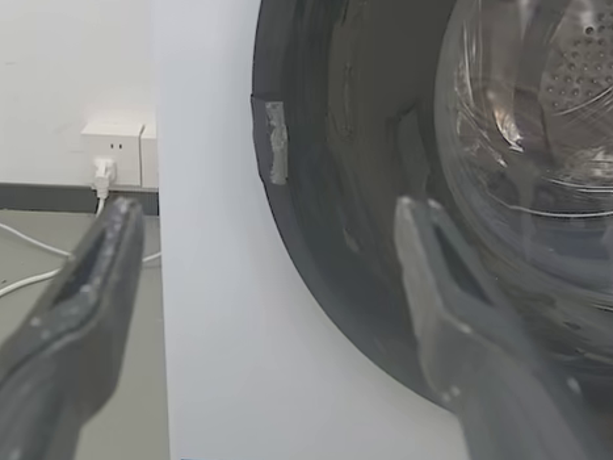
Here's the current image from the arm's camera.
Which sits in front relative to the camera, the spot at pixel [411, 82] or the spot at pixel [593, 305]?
the spot at pixel [411, 82]

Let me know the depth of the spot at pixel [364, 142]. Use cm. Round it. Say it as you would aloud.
thirty-four centimetres

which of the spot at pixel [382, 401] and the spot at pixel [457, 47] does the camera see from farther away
the spot at pixel [382, 401]

